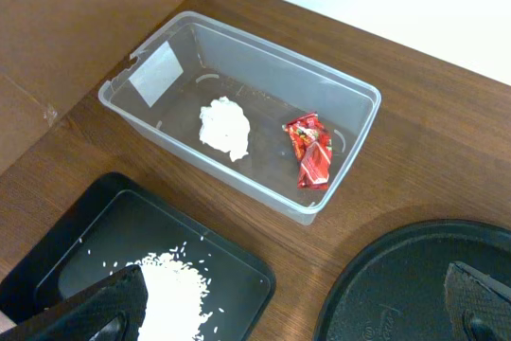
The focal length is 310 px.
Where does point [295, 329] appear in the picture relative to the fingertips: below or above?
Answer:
below
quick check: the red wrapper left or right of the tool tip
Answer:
right
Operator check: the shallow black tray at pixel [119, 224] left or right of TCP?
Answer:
left
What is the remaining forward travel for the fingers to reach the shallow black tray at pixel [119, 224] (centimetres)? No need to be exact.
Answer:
26
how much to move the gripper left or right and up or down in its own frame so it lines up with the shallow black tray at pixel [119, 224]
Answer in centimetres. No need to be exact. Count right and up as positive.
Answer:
[-23, -17]
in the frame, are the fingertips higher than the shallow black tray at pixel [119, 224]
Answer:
no
